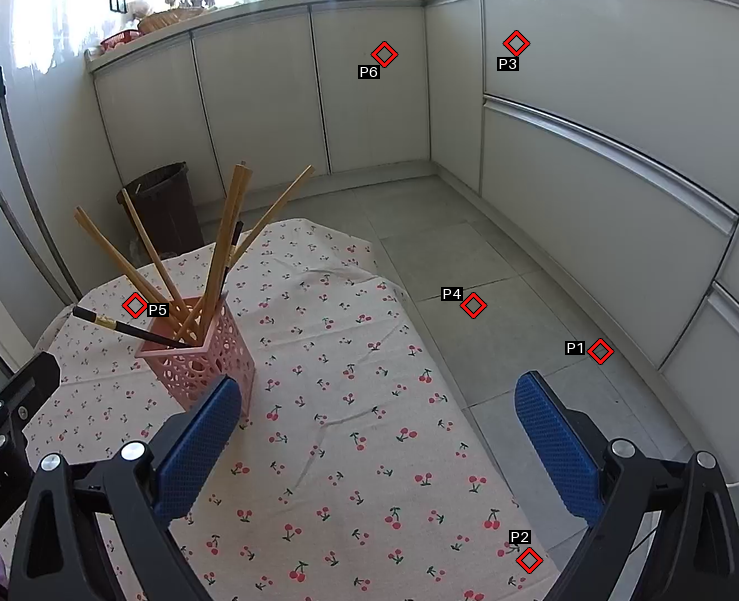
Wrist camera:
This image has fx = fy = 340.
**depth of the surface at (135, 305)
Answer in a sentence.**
It's about 17.7 inches away.

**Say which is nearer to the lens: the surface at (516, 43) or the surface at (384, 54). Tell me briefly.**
The surface at (516, 43), I think.

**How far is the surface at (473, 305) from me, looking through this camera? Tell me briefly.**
Approximately 30.4 inches.

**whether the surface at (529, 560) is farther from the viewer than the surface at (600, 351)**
No

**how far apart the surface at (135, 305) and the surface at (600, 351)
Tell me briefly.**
35.1 inches

